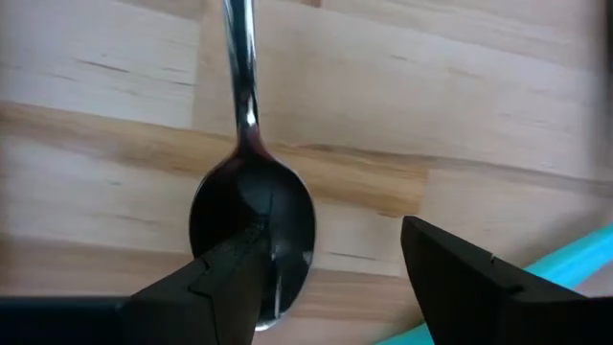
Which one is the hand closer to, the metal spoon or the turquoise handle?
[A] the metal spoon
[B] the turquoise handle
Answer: [A]
